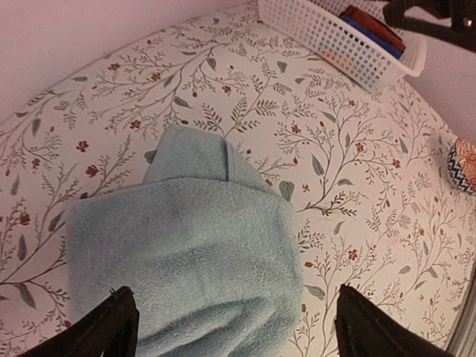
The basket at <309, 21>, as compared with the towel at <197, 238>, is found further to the right in the image.
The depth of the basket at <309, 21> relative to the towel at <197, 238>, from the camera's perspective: farther.
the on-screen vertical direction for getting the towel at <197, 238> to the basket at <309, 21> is up
